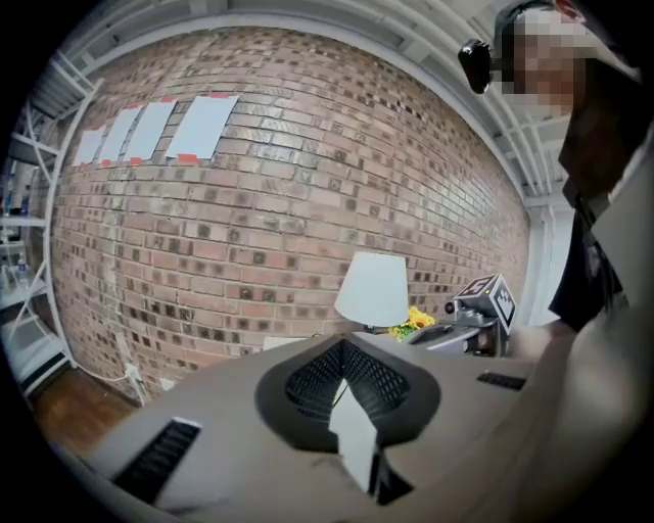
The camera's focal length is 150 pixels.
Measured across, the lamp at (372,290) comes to 0.17 metres.
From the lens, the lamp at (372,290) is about 0.36 metres away.
